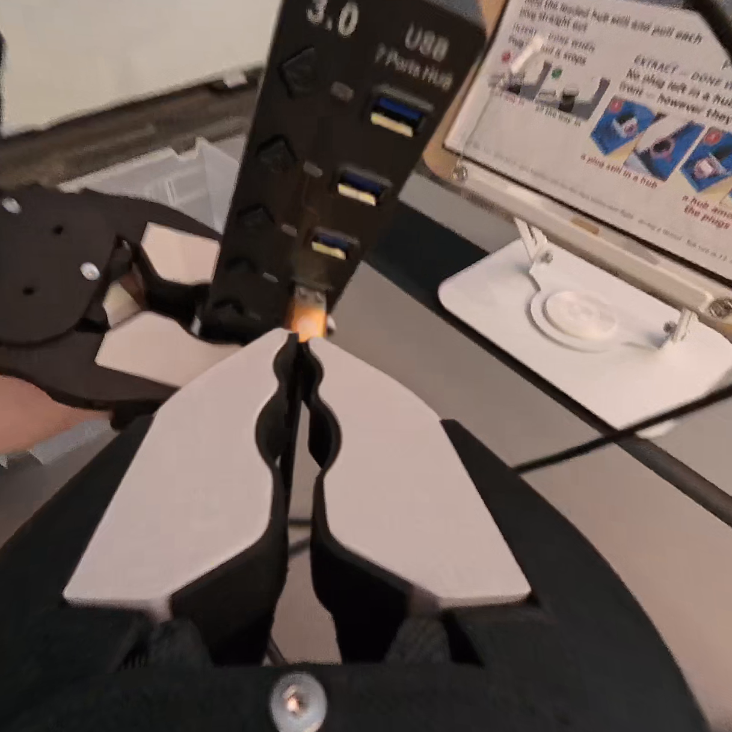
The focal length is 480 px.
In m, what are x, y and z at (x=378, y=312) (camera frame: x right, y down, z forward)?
(0.007, -0.053, 0.483)

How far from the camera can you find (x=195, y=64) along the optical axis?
262.5cm

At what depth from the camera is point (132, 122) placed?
95.74 inches

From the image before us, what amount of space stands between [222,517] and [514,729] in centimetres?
4.5

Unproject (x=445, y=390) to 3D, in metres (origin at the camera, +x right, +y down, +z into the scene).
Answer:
(0.063, 0.020, 0.424)

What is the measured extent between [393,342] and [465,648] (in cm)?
39.9

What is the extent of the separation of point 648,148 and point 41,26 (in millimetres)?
2813

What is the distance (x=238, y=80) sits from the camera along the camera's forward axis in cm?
271.3

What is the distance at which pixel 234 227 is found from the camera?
0.487 ft

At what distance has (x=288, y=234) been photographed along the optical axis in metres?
0.151

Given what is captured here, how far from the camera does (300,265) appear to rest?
0.528 ft

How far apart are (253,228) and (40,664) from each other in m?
0.123

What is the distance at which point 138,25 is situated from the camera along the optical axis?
2328 millimetres

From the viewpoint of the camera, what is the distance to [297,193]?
139mm

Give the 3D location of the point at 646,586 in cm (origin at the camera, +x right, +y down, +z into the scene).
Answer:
(17.2, 13.8, 33.1)

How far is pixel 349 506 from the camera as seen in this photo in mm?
78
